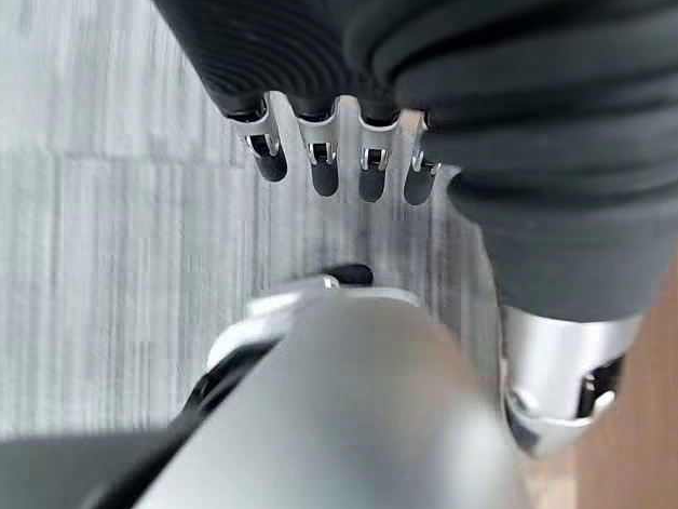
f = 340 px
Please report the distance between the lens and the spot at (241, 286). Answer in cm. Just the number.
65.1

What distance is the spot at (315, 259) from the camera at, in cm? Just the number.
64.9

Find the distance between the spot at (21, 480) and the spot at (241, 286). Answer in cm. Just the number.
58.4

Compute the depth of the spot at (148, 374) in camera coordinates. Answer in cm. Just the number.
64.6

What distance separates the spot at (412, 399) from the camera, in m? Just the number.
0.105

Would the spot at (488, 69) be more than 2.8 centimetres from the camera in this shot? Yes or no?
Yes

